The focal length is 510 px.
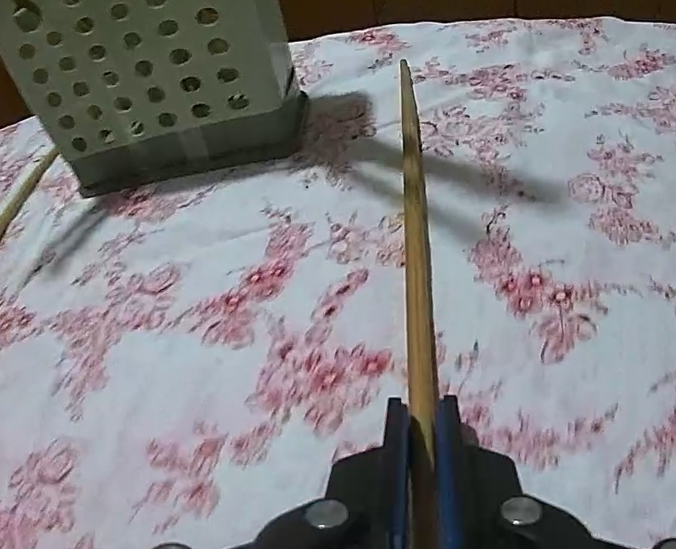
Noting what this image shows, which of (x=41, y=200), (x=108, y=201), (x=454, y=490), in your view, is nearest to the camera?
(x=454, y=490)

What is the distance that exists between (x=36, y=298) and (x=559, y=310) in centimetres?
22.0

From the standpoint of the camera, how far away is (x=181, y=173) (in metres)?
0.243

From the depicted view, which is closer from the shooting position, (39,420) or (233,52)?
(39,420)

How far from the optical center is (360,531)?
7.1 cm

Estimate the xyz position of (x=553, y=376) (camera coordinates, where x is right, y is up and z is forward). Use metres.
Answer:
(0.060, -0.029, 0.133)

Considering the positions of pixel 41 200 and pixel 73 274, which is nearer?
pixel 73 274

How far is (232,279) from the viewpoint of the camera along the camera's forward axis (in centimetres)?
18.7

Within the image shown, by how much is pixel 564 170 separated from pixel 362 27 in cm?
127.1

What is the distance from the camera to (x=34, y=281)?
0.715 feet

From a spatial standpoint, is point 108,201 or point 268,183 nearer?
point 268,183

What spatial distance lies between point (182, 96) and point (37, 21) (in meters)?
0.081

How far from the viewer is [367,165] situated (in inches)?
8.49

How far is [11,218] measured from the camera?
268mm

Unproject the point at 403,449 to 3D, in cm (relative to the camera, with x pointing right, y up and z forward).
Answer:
(1.2, -3.3, 9.2)

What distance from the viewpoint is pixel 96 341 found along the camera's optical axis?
18.2cm

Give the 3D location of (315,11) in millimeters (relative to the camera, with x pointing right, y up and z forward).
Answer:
(-83, 714, 1267)

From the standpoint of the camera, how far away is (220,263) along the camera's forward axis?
19.4 centimetres

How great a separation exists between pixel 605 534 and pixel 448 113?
19.3 cm

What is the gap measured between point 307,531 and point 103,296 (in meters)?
0.161

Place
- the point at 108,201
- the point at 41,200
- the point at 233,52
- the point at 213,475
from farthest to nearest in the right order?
1. the point at 41,200
2. the point at 108,201
3. the point at 233,52
4. the point at 213,475

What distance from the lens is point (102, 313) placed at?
19.1 cm

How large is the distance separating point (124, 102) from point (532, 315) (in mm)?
198
